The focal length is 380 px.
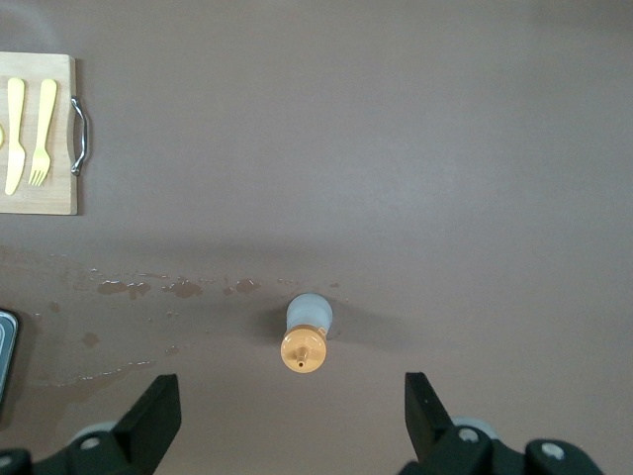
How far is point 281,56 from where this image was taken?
0.574 metres

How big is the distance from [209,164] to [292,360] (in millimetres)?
366

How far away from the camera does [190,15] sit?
57.1 centimetres

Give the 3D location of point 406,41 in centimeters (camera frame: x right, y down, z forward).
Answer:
(13.0, -29.6, 56.9)

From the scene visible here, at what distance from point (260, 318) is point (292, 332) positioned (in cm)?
27.2

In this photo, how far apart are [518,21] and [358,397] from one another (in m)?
0.624

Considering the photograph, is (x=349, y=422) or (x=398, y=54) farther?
(x=349, y=422)

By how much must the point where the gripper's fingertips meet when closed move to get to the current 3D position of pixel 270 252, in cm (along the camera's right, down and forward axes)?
(-6.4, -3.8, 43.1)

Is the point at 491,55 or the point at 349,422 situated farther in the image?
the point at 349,422

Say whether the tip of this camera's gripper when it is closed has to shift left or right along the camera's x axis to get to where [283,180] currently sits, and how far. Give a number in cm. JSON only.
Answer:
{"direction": "left", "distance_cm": 4.4}

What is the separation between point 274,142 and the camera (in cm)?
58.3

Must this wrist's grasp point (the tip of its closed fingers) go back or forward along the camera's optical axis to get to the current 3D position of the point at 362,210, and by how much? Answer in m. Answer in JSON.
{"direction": "forward", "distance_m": 0.424}

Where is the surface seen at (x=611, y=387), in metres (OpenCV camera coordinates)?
(0.464, 0.235, 0.601)

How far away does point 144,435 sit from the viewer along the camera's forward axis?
118 millimetres

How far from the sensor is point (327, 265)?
595 mm

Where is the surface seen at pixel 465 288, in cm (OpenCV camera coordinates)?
(22.8, 7.7, 59.4)

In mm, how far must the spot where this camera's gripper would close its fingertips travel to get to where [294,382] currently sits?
478

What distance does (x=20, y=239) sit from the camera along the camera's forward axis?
0.602 meters

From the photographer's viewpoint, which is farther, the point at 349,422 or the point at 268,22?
the point at 349,422

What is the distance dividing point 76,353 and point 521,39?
2.781 ft

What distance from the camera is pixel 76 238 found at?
60.0 centimetres

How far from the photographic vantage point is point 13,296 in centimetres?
60.9

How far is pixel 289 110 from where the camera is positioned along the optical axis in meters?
0.579

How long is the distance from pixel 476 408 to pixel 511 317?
15.7cm

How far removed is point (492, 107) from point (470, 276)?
0.259m
